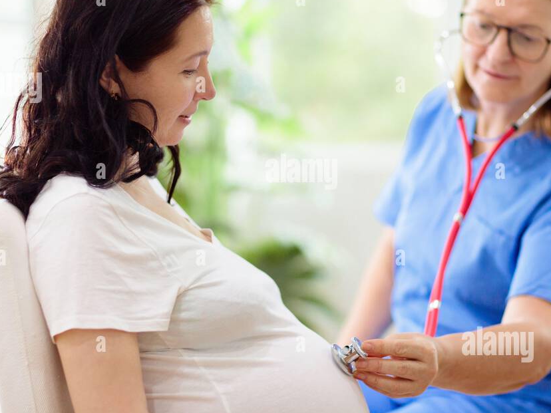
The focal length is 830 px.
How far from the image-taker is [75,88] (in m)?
1.03

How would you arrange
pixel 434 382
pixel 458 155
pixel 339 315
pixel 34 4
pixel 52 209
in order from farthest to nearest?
pixel 339 315
pixel 34 4
pixel 458 155
pixel 434 382
pixel 52 209

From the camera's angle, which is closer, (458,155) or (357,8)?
(458,155)

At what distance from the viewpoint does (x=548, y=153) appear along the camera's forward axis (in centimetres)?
144

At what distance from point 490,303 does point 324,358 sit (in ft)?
1.48

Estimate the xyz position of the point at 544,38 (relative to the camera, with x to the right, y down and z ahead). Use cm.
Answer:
(47, -30, 144)

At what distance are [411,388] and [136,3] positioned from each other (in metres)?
0.63

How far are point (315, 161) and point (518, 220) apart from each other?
1.78m

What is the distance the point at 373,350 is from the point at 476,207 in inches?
18.2

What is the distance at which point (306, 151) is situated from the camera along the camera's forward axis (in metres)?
3.10

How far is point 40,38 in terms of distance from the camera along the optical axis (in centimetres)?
108

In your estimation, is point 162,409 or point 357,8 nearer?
point 162,409

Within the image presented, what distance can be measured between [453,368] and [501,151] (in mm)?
463

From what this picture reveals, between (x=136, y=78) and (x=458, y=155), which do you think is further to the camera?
(x=458, y=155)

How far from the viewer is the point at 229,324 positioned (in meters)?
1.04

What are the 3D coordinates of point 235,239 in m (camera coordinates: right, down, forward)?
(-0.13, 0.11, 2.75)

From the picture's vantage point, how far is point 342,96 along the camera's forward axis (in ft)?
10.6

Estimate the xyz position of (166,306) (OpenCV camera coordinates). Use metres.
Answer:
(-0.13, 0.12, 0.98)

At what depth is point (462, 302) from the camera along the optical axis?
4.79 feet

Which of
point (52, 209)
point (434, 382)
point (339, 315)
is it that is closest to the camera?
point (52, 209)

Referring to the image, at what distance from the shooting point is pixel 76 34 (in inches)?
40.3

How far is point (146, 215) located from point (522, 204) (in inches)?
27.4

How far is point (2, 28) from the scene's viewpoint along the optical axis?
2.12m
